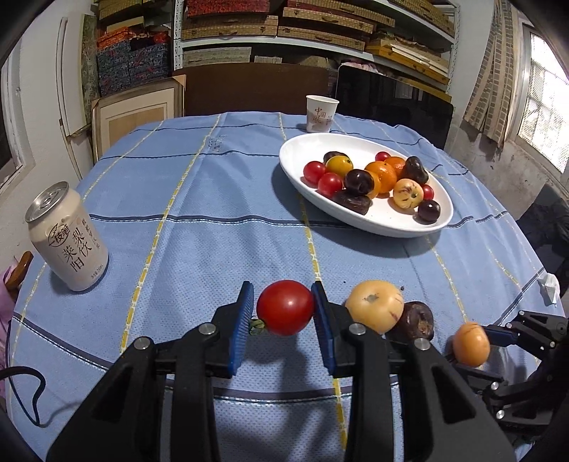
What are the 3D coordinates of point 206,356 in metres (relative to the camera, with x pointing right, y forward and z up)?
(-0.027, 0.066, -0.044)

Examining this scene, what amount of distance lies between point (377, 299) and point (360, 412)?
10.3 cm

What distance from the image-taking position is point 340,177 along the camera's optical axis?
242 millimetres

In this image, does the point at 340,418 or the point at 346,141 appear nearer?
the point at 340,418

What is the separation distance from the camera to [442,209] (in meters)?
0.237

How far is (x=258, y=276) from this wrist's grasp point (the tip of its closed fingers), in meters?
0.051

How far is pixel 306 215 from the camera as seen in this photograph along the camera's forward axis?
239 millimetres

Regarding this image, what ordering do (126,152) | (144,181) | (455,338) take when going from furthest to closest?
(126,152) → (144,181) → (455,338)

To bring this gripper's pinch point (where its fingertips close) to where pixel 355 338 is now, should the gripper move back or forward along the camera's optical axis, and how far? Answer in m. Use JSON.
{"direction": "back", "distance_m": 0.059}

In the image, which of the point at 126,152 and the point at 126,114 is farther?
the point at 126,114

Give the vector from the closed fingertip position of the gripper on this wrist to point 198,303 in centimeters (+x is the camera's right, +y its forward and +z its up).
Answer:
(-6.4, 2.5, -1.9)

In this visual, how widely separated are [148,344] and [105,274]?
0.504ft

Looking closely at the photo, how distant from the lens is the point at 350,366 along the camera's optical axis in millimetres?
63

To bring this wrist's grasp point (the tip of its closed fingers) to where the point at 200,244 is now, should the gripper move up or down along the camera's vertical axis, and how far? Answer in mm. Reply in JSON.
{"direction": "up", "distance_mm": 25}

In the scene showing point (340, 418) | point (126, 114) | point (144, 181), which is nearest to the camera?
point (340, 418)

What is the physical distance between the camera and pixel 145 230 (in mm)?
202

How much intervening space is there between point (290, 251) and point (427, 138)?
1.648 meters

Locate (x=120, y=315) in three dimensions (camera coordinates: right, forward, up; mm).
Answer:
(-132, 134, -66)

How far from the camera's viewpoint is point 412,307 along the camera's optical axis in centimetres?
14.2

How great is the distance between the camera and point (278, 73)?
38.77 inches

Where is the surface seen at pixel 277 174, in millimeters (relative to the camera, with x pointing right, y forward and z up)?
(-5, 298, 83)

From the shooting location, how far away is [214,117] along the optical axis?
49.3cm

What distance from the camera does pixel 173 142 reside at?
37.1 cm

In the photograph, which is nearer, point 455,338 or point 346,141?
point 455,338

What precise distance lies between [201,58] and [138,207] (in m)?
1.200

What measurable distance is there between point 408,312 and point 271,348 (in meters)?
0.105

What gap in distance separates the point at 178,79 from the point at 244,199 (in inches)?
45.00
